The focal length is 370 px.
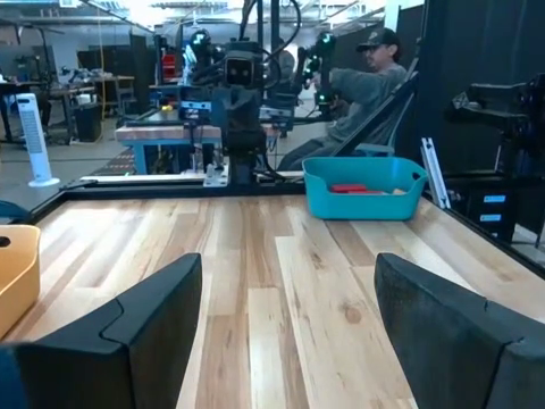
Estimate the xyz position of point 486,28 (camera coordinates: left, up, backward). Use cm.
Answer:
(-136.2, 111.8, -238.6)

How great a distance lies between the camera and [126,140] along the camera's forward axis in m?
1.728

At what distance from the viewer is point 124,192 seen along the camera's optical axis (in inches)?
29.16

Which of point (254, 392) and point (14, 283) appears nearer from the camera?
point (254, 392)

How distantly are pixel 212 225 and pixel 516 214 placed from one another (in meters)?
0.655

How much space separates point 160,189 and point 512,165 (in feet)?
2.475

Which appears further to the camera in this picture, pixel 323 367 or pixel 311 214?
pixel 311 214

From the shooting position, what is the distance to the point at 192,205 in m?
0.708

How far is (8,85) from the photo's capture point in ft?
13.884

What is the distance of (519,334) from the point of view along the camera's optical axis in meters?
0.063

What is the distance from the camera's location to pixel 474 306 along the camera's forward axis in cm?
7.4

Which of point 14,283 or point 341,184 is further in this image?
point 341,184

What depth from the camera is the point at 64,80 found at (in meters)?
4.437

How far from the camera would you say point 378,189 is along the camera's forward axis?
0.728m

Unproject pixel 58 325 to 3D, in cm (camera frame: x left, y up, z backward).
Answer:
(22.1, -12.5, -36.7)

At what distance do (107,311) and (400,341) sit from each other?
69 mm

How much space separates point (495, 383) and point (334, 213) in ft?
1.843
